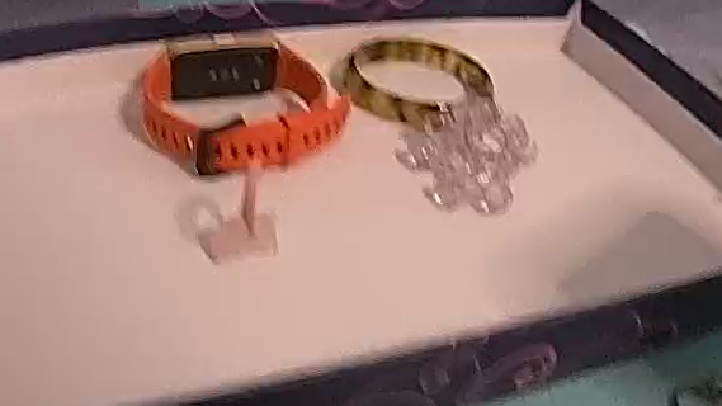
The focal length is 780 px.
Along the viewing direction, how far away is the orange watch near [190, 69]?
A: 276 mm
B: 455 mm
A
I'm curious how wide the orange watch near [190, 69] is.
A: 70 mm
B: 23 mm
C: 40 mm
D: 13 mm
A
